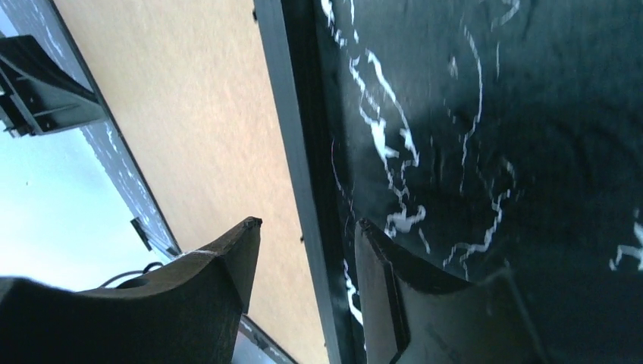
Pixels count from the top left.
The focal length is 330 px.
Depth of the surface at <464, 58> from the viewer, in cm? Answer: 9.3 centimeters
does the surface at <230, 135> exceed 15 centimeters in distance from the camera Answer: yes
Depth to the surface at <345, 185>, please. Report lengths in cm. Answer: 16.0 centimeters
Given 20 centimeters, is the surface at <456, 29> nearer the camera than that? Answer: yes
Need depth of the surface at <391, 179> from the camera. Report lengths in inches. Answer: 5.4 inches
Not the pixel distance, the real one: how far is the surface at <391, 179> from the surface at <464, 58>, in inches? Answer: 2.2 inches
